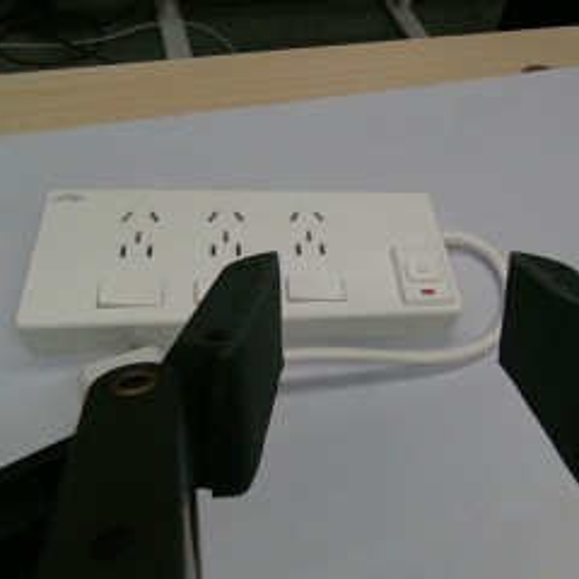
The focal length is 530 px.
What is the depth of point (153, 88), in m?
0.406
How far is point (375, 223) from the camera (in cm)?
29.6
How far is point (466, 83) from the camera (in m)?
0.433
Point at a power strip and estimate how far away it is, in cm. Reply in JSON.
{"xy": [133, 247], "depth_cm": 26.2}
